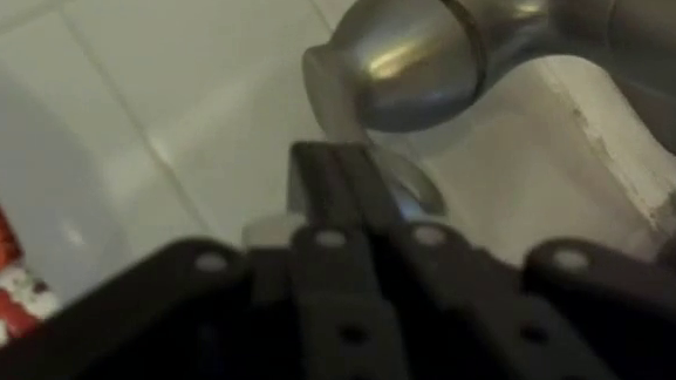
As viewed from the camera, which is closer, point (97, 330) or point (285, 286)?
point (97, 330)

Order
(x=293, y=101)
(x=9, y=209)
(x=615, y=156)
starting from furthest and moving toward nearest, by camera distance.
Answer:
(x=615, y=156) → (x=293, y=101) → (x=9, y=209)

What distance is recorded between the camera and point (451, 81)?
0.926 feet

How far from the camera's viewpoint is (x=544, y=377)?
98mm

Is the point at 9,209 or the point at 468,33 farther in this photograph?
the point at 468,33

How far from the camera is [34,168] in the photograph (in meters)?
0.260

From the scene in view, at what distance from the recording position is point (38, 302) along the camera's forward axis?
182 mm

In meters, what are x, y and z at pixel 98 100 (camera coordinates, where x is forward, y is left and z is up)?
(0.282, 0.080, 0.030)

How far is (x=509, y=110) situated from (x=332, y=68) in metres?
0.160

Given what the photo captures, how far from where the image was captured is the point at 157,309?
4.25 inches

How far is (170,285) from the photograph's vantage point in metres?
0.113

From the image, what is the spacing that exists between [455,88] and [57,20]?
13.4 centimetres

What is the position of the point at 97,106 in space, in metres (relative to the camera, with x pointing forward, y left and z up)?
(0.280, 0.080, 0.028)

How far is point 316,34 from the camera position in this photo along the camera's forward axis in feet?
1.177

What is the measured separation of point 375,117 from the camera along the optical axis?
282mm

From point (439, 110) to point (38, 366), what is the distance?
0.207 metres

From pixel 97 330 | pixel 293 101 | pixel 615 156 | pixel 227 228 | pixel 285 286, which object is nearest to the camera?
pixel 97 330

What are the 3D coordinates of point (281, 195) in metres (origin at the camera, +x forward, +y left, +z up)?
(0.321, 0.021, -0.002)

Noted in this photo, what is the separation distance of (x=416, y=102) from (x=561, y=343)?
182 mm

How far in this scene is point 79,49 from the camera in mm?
282

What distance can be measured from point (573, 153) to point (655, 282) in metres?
0.320

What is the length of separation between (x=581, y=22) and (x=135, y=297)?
199 millimetres

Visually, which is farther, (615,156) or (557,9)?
(615,156)
